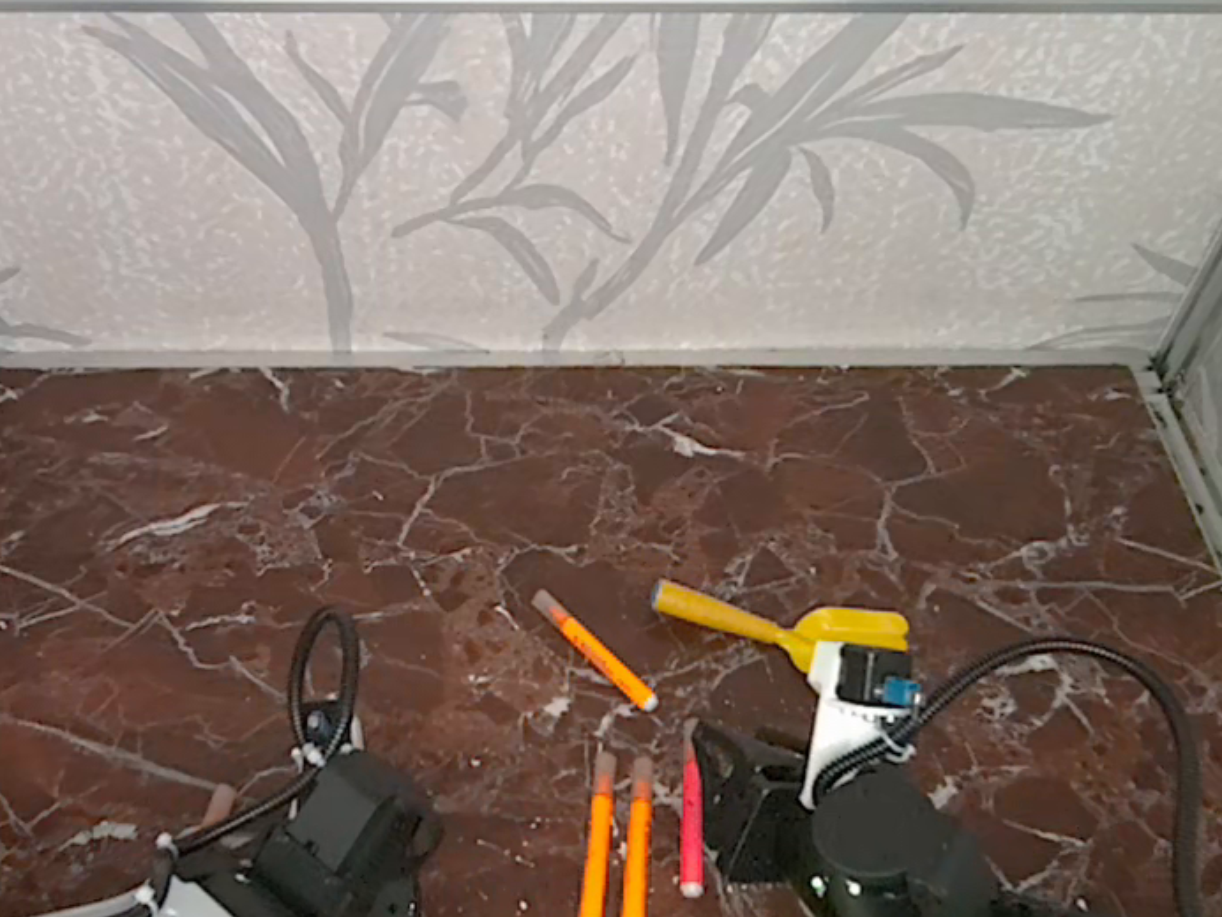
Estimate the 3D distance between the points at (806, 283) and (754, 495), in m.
0.221
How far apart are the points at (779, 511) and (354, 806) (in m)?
0.560
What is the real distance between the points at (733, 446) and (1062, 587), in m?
0.298
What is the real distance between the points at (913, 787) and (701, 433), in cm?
60.8
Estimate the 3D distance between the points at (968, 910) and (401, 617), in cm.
56.2
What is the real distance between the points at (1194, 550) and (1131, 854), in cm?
30.9
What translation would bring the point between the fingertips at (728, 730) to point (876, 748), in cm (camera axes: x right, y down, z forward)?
5.5, -1.6, -12.8
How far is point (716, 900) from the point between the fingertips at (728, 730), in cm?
17.2
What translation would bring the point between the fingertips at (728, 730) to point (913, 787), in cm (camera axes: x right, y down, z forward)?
5.2, -1.2, -19.5
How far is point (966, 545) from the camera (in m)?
1.111
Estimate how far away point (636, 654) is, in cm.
103.4
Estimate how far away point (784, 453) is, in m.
1.170
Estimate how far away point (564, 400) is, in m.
1.215
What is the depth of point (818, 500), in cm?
114.3
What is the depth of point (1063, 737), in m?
0.994
